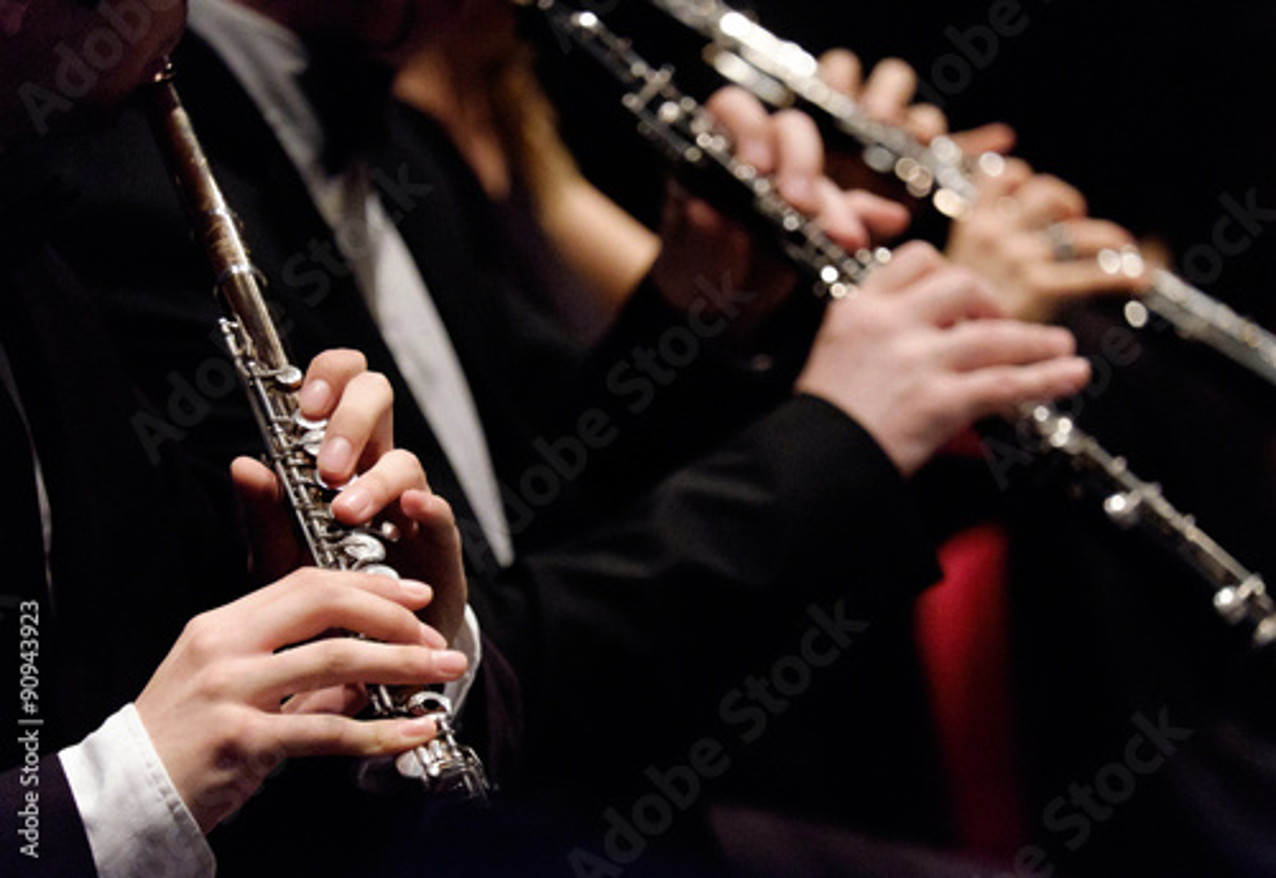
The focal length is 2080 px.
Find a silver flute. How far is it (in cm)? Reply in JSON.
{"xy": [297, 435], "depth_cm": 77.8}
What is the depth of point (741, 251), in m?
1.093
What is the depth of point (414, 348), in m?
0.972
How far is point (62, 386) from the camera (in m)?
0.805
